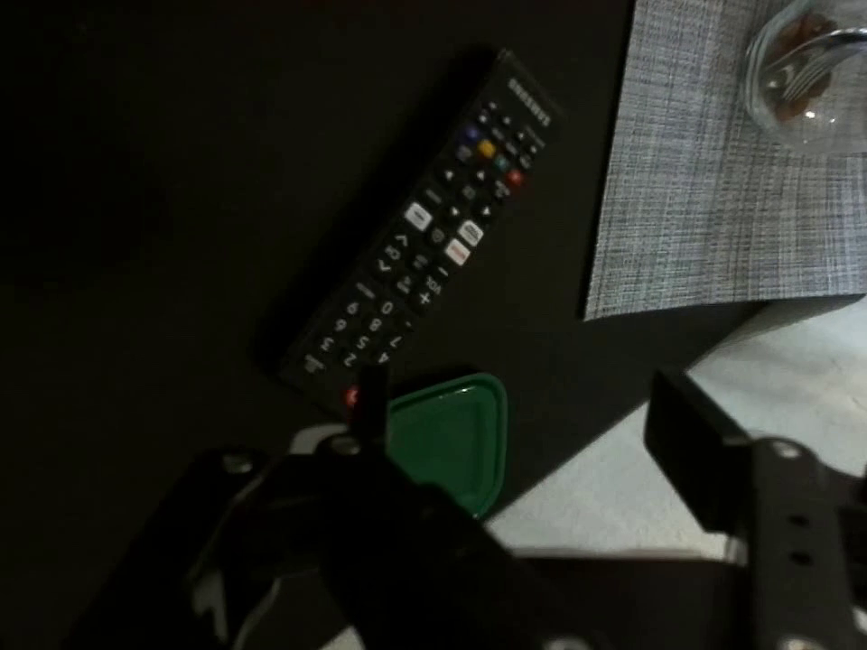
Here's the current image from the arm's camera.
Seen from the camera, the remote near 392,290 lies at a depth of 28cm.
